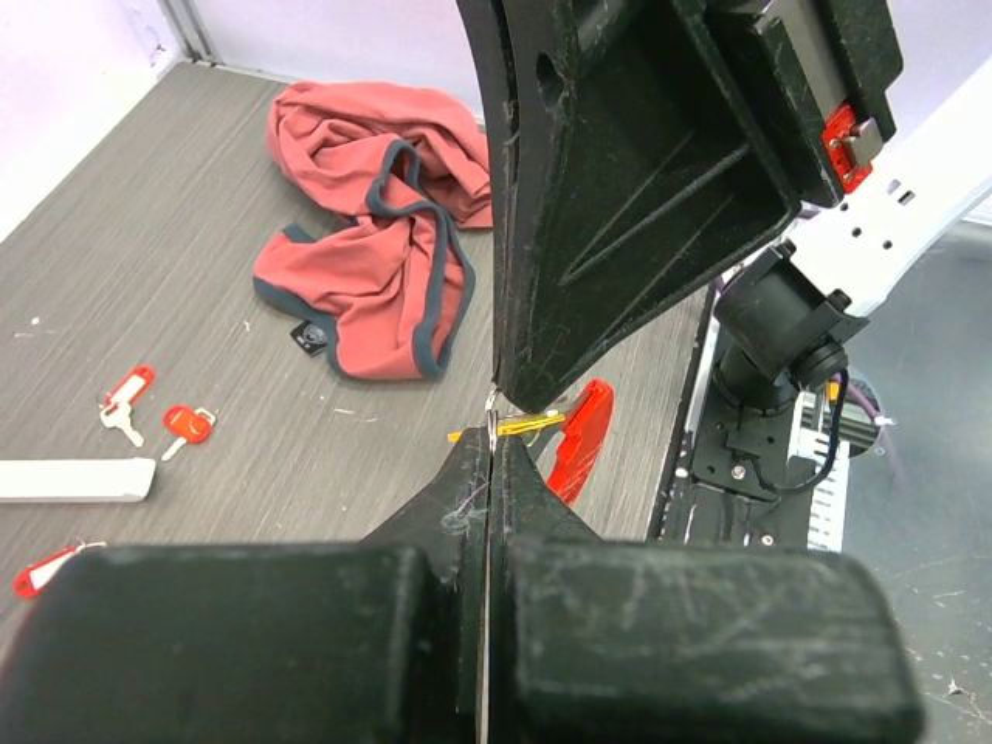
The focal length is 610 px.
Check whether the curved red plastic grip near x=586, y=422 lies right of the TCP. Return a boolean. True
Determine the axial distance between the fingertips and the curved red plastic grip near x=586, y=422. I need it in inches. 1.4 inches along the approach axis.
